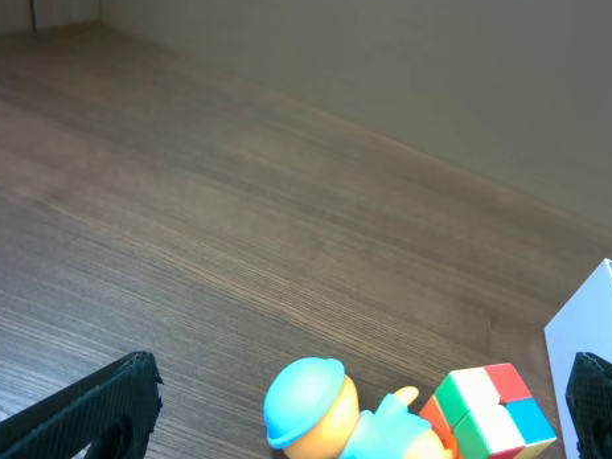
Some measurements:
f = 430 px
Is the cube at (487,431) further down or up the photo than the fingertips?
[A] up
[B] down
B
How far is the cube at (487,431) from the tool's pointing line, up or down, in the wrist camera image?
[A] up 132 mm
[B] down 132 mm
B
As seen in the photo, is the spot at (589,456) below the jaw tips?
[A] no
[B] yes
B
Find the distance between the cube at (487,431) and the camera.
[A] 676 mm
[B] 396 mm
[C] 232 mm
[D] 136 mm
C
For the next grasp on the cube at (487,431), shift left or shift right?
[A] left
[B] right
B
